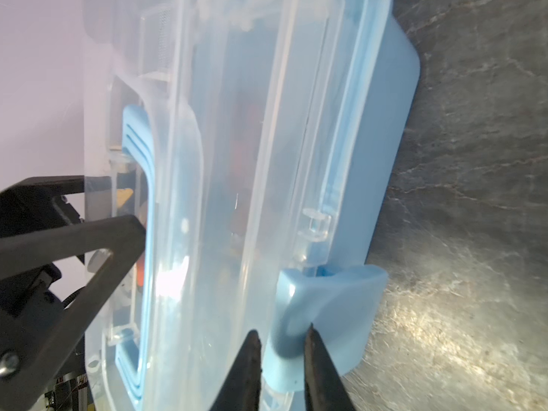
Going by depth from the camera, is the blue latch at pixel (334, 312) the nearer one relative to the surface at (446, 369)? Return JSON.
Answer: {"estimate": true}
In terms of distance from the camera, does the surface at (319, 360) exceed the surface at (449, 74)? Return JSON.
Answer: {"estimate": false}
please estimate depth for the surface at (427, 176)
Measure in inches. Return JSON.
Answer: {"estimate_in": 5.4}
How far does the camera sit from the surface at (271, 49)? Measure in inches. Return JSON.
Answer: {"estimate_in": 3.0}
